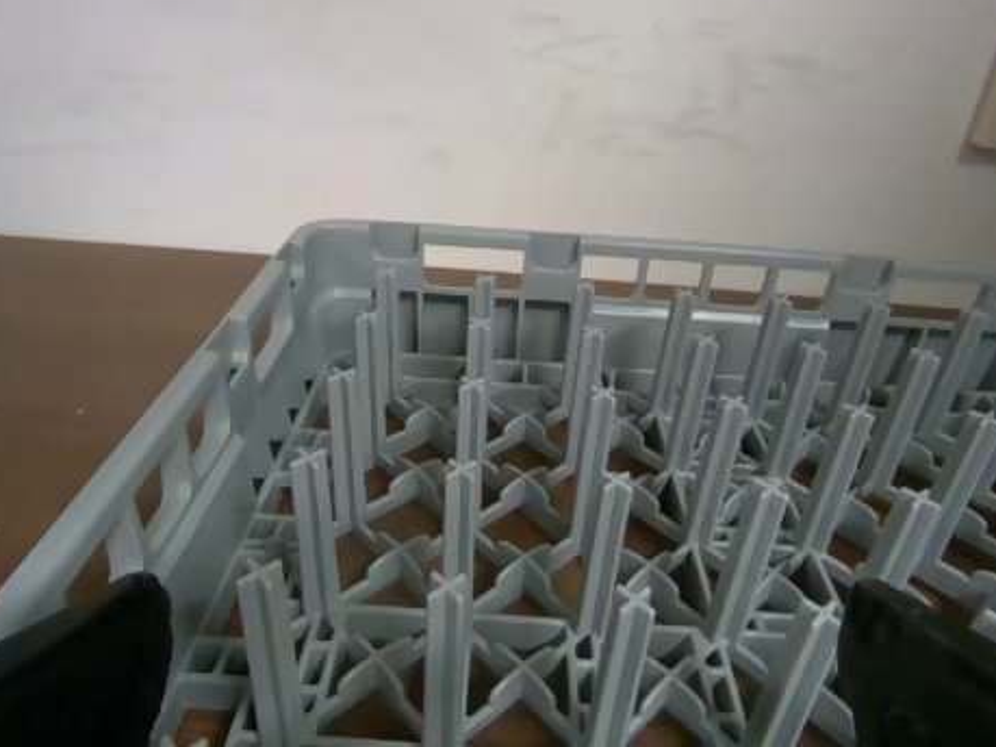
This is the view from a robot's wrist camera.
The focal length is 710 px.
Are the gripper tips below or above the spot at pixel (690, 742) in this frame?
above
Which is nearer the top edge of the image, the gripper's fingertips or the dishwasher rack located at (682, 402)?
the dishwasher rack located at (682, 402)
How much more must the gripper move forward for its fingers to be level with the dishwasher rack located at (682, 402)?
9.7 in
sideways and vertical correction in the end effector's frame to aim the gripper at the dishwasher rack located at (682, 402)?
3.6 in right and 4.0 in down
